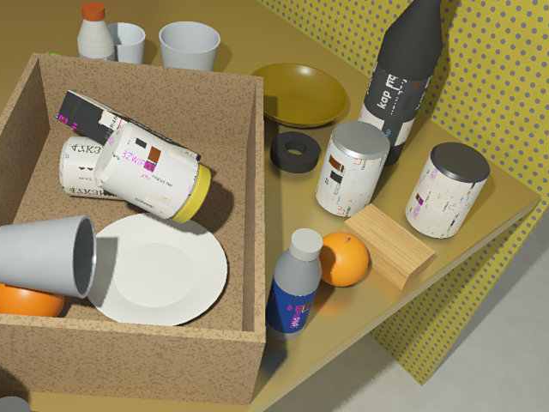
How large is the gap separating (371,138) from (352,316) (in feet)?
0.721

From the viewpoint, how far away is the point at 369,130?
2.409 ft

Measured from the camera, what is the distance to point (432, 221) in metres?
0.751

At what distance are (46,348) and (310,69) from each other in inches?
25.24

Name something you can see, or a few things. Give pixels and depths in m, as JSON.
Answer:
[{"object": "cup", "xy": [46, 255], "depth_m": 0.497}, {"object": "plate", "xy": [156, 270], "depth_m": 0.662}, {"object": "block", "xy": [389, 245], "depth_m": 0.708}, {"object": "can", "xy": [351, 167], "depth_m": 0.712}]

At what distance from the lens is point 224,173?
2.618 feet

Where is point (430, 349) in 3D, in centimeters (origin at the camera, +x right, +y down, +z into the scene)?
(32.8, 30.3, 123.6)

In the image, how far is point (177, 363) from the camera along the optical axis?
0.513 m

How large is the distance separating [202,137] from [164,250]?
209mm

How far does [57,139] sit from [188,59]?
218 mm

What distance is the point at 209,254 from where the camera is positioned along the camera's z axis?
0.678 metres

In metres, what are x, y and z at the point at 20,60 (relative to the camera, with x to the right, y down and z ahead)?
(-0.412, -0.236, 0.918)

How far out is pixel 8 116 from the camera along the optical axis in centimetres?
64.1

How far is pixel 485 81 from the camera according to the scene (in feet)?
2.914

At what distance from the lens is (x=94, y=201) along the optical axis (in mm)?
728
